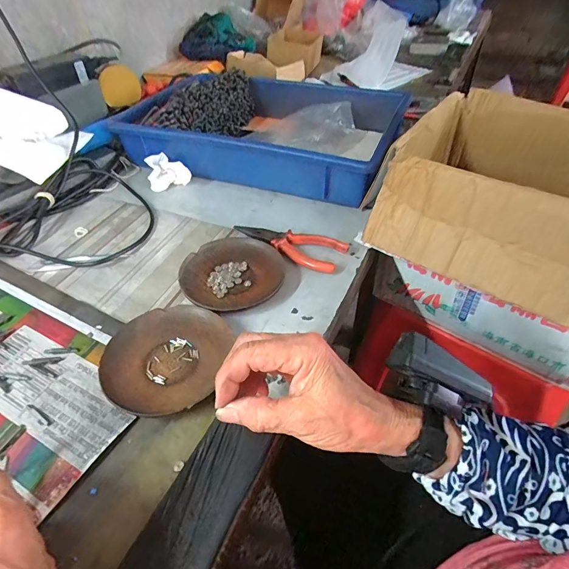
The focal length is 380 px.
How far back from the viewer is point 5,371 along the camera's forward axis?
1.127ft

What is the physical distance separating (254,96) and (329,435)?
2.310ft

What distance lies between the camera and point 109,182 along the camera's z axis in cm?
58.1

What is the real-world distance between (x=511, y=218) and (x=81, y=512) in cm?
43.5

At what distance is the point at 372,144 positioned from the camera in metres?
0.671

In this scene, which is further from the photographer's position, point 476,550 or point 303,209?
point 303,209

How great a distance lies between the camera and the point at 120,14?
2.457ft

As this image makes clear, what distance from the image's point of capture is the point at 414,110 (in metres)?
0.781

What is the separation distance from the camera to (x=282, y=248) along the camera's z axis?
449mm

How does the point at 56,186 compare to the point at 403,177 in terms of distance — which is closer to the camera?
the point at 403,177

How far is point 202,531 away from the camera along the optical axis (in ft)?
0.800

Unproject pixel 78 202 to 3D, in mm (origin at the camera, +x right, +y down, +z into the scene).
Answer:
(-302, -120, 551)

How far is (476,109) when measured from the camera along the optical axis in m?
0.555

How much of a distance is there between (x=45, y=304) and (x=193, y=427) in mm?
232

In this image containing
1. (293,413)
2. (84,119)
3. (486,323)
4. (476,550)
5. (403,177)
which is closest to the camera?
(293,413)

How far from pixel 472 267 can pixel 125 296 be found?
0.373 meters

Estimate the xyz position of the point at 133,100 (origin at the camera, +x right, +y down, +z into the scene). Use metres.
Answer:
(-0.278, -0.338, 0.690)

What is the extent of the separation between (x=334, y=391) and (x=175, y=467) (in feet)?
0.451

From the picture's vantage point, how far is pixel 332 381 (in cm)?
23.8

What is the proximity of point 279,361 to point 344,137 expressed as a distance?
533 mm

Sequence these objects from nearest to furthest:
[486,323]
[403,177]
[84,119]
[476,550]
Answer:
[476,550], [403,177], [486,323], [84,119]

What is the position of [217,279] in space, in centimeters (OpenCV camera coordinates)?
(-7.5, -0.5, 41.7)

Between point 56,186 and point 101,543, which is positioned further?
point 56,186
